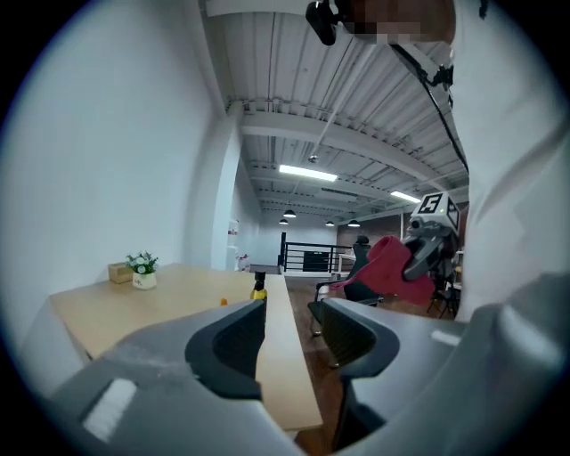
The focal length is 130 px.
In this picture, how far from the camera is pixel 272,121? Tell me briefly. Roughly 169 centimetres.
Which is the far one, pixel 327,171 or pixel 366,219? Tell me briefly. Pixel 366,219 is deeper.
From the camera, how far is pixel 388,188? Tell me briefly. Around 369 centimetres.
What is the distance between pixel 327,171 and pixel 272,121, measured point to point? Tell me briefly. I'd say 213 centimetres.
